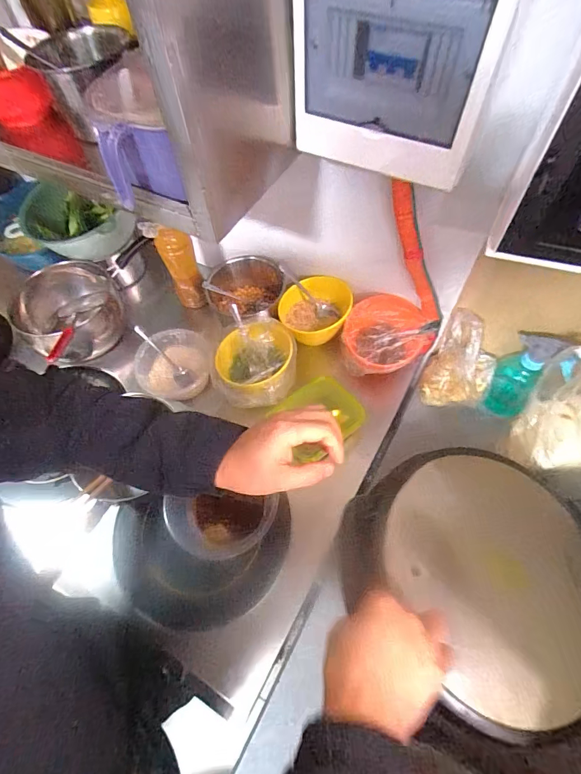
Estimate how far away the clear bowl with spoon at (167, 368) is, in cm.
74.5
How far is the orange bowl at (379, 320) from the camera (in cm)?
71.5
